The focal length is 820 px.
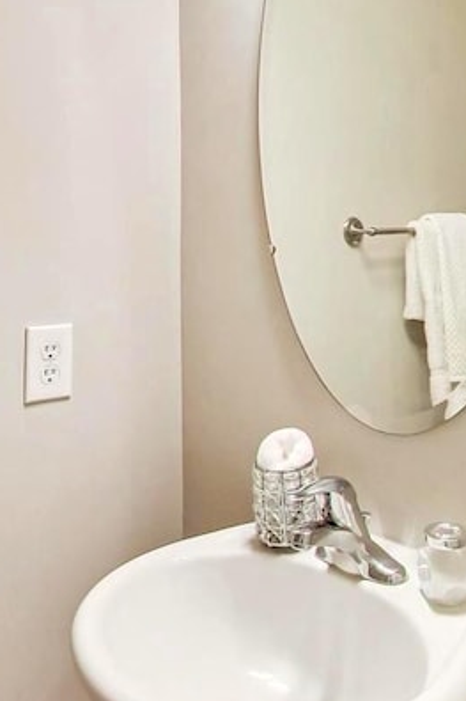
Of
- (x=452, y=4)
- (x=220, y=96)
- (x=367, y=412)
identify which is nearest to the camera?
(x=452, y=4)

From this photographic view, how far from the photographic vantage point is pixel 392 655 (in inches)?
42.3

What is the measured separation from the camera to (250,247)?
1366mm

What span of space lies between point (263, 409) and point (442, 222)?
1.55 feet

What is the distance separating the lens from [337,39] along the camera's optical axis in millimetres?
1161

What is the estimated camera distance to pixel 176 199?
59.3 inches

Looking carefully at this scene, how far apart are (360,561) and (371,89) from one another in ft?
2.13

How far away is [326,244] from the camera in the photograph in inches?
48.1

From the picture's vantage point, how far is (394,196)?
3.65ft

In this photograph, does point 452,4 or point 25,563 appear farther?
point 25,563

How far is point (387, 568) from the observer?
111 cm

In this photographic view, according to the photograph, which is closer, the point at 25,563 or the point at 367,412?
the point at 367,412

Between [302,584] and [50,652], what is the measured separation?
475 mm

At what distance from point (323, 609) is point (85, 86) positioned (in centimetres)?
89

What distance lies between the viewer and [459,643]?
3.18ft

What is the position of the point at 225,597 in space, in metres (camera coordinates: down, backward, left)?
(0.35, -1.27, 0.00)

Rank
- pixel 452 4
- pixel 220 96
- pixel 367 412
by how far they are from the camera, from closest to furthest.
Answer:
pixel 452 4
pixel 367 412
pixel 220 96

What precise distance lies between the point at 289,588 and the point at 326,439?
0.21 meters

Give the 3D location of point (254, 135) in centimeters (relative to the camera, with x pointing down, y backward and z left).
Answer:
(-36, -133, -4)

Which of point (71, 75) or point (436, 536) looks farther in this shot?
point (71, 75)

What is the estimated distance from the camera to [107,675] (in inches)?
39.5

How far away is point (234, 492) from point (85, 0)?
2.82 feet

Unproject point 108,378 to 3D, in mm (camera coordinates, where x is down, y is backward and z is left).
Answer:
(40, -1451, 204)
